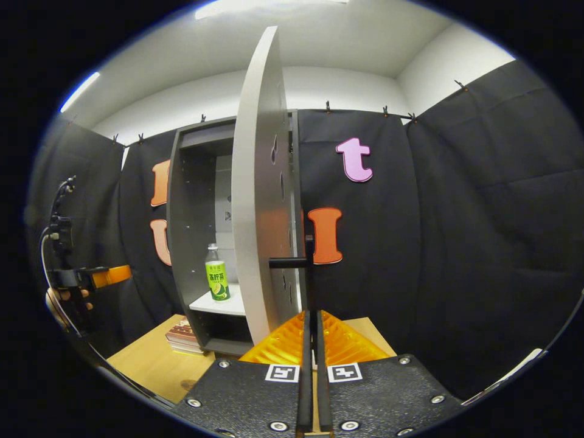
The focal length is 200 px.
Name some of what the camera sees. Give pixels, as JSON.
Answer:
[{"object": "door", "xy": [258, 201]}]

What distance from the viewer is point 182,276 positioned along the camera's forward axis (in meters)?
0.532

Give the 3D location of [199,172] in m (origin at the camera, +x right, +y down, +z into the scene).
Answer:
(-0.371, -0.210, 0.697)

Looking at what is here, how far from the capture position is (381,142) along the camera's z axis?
39.93 inches

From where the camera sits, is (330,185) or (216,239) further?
(330,185)

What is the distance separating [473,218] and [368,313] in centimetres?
81.6

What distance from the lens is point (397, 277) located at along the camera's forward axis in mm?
941

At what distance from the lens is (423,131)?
890mm

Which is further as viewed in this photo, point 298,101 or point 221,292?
point 298,101

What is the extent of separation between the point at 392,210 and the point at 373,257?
1.028 feet

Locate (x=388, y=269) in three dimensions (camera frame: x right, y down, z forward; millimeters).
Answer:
(530, 321, 950)

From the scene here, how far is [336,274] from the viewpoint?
0.971 meters

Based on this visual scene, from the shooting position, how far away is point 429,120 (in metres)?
0.802

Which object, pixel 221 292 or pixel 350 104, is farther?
pixel 350 104

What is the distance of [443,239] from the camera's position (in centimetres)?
77.2

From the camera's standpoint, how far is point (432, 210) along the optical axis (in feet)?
2.863

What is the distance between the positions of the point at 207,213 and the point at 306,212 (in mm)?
495

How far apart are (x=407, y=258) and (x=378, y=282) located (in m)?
0.229
